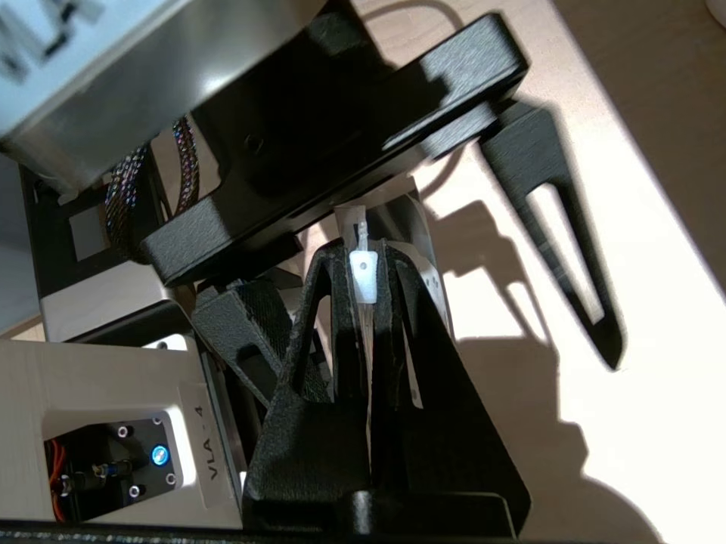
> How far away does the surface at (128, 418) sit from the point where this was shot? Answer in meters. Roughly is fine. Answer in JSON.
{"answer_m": 0.34}
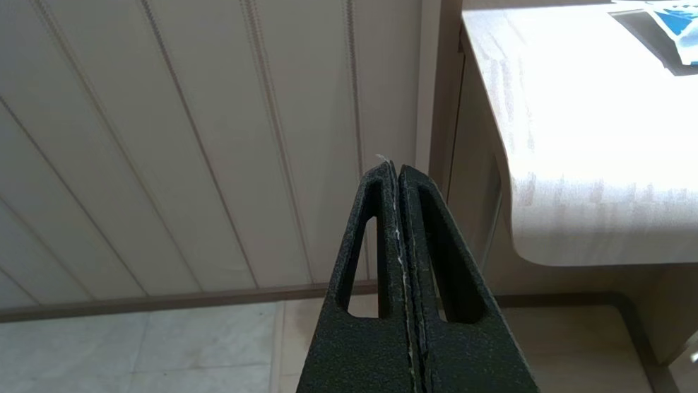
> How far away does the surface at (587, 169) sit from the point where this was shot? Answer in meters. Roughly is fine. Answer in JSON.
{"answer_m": 0.29}
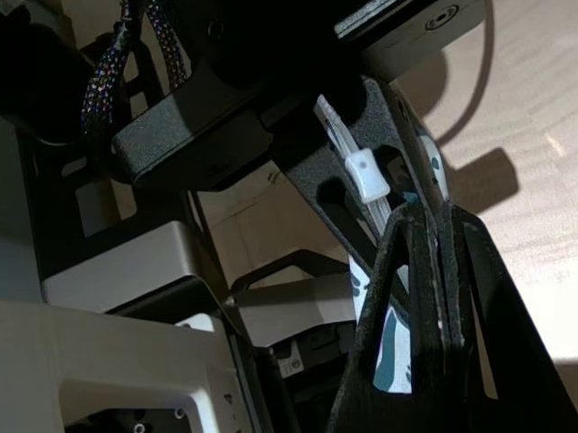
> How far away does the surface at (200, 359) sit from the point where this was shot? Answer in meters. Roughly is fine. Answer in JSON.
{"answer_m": 0.43}
